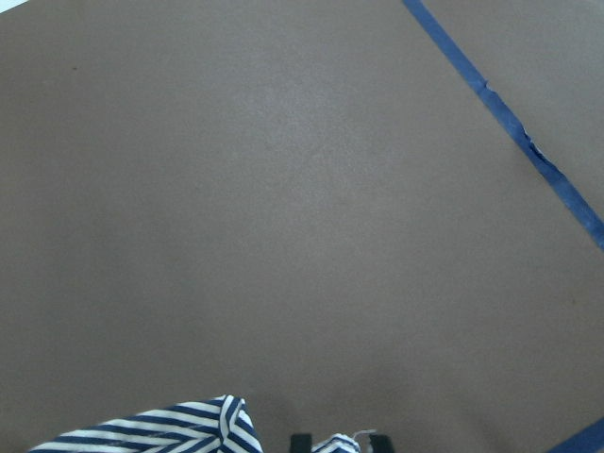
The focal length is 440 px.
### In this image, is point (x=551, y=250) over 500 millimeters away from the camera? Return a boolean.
false

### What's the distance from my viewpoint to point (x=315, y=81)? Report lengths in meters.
0.271 meters or so.

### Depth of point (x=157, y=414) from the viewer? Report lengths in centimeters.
Depth: 21.0 centimeters.

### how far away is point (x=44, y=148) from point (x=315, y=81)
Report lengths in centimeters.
That's roughly 17.4 centimeters.

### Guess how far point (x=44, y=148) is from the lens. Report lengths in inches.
It's about 10.7 inches away.

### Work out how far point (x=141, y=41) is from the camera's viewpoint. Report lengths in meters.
It's about 0.295 meters away.

